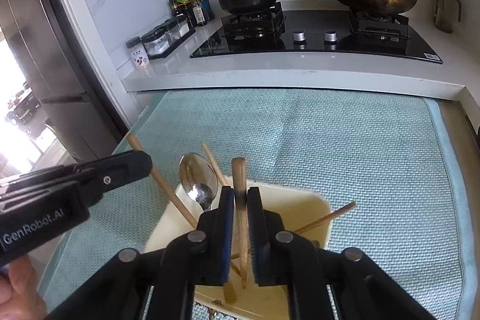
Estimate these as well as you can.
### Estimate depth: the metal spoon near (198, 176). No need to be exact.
Estimated at 22 cm.

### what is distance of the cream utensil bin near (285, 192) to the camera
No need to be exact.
21 cm.

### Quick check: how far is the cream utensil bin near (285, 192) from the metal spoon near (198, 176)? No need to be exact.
They're about 9 cm apart.

